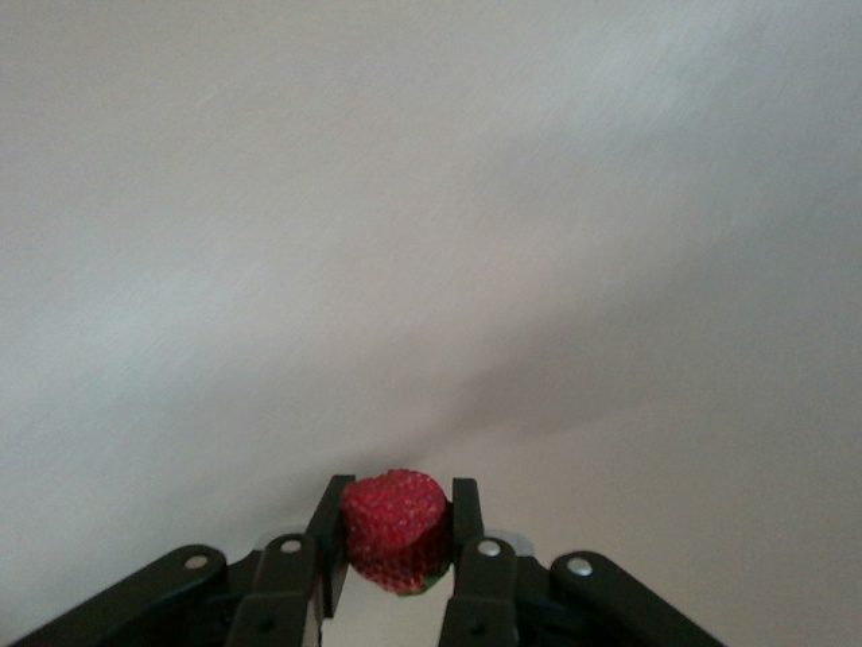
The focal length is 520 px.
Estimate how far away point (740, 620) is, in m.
0.223
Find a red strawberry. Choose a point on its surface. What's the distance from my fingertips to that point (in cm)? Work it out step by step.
Where the fingertips would meet: pixel (402, 526), depth ≈ 16.4 cm
Red strawberry: pixel (396, 511), depth ≈ 13.9 cm
Ahead = object depth - fingertip depth = 13.9 - 16.4 = -2.5 cm
Right of the fingertips ≈ 0.0 cm
Down from the fingertips ≈ -1.4 cm
Straight-line distance = √(ahead² + right² + down²) = √((-2.5)² + 0.0² + (-1.4)²) = 2.9 cm
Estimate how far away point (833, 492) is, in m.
0.214
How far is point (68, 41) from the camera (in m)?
0.184
